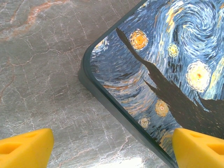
Give the two-axis move, ignoring depth, that centers the gripper on the box near (157, 70). Use a full sentence.
You point straight at the box near (157, 70) after moving 1.2 inches to the right and 1.6 inches up.
